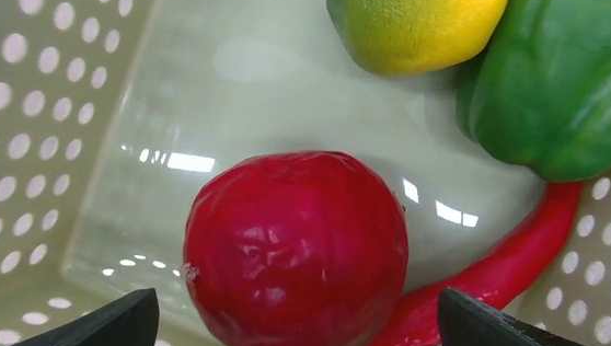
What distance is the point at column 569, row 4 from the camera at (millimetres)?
132

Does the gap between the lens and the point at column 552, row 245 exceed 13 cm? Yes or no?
Yes

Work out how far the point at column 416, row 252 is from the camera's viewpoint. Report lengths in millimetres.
202

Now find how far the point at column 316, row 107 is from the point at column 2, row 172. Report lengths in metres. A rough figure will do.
0.12

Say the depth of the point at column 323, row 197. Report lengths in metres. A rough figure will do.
0.14

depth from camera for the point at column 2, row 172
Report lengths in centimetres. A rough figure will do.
15

